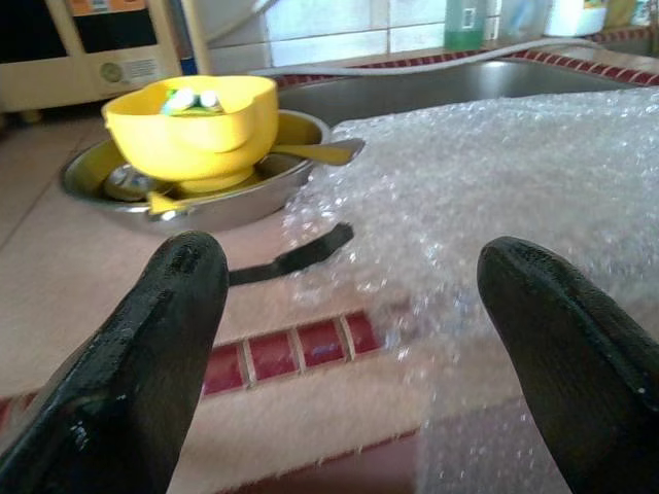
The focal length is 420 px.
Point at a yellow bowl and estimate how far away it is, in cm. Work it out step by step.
Position in the image: (220, 146)
Opposite edges: (110, 132), (276, 132)
Apparent size = 276 − 110 = 166 px
Actual size ≈ 10.1 cm
Distance = focal length × actual size / apparent size = 420 × 10.1 / 166 = 25.6 cm
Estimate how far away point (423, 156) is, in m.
0.247
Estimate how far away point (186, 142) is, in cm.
22.9
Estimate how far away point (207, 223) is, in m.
0.228
